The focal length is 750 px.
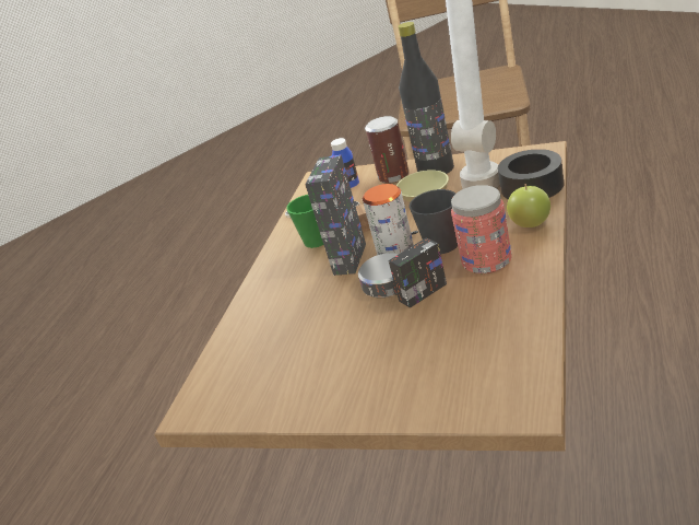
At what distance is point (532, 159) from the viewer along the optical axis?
1.398m

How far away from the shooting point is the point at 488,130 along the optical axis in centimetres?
136.5

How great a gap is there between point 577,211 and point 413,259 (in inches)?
67.27

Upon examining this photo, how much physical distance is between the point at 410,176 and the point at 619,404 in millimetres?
871

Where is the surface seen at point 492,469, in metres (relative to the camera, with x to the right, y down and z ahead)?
(0.345, 0.501, 1.823)

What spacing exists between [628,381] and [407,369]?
3.660 feet

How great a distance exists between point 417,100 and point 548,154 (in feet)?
0.869

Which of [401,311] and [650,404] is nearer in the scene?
[401,311]

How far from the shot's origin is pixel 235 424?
3.429 ft

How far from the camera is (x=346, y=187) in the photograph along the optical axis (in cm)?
128.3

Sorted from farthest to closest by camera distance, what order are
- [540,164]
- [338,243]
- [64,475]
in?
[64,475], [540,164], [338,243]

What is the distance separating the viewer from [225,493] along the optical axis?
6.469 feet

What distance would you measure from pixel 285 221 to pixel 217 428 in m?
0.566

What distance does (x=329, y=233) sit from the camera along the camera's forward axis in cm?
125.4

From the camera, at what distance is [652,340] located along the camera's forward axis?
2.053 m

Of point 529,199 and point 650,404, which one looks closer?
point 529,199

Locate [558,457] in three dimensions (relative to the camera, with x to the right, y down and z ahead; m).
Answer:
(0.501, 0.467, 1.804)

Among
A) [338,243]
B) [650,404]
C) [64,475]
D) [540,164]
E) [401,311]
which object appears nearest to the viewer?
[401,311]

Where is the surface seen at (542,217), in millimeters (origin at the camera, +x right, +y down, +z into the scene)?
(318, -75, 1244)

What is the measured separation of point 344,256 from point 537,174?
37.2 cm

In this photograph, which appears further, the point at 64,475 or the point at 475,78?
the point at 64,475

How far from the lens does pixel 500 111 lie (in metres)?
2.432

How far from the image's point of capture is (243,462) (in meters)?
2.053
